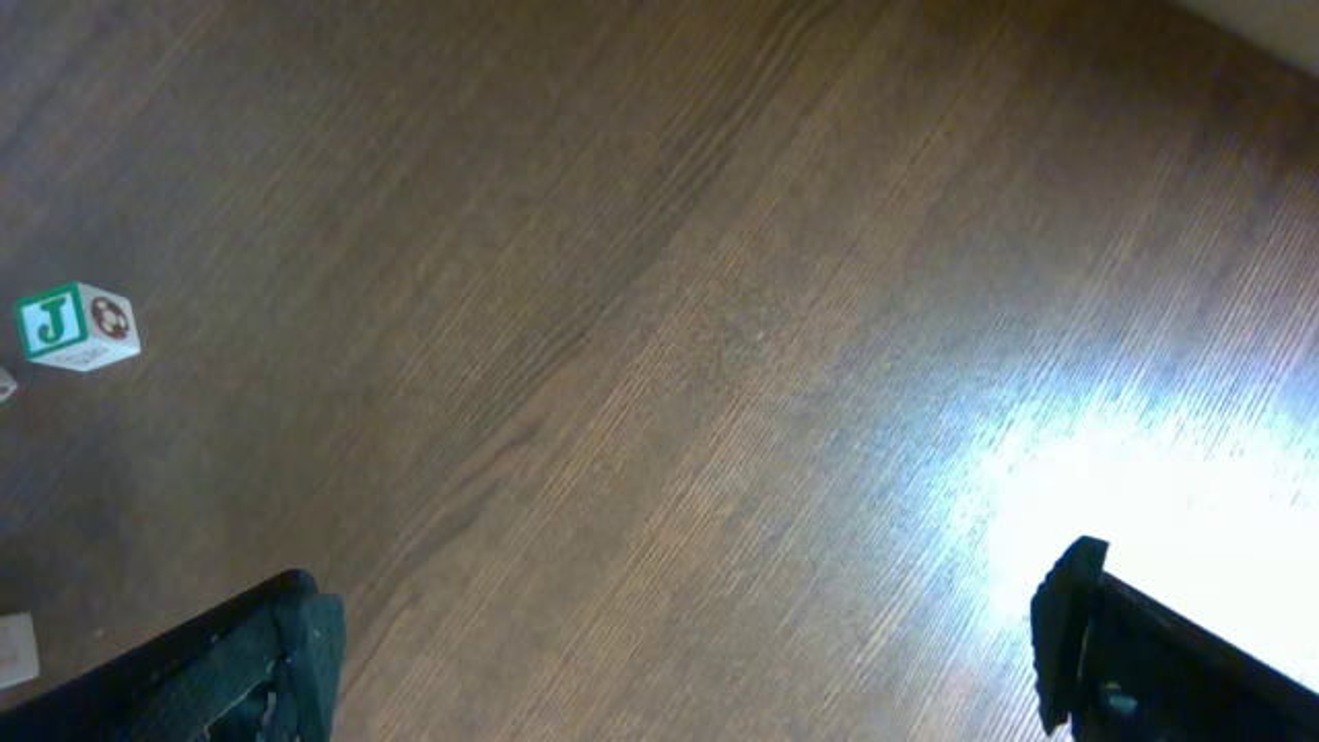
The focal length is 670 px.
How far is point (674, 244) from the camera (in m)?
0.34
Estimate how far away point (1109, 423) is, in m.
0.32
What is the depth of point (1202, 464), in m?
0.32
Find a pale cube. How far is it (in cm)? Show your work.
Pixel: (75, 320)
Edge pixels: (68, 285), (87, 370)
Apparent size = sqrt((87 - 68)**2 + (370 - 285)**2) = 87 px
Actual size ~ 4.2 cm
Distance = focal length * actual size / apparent size = 670 * 4.2 / 87 = 32.3 cm
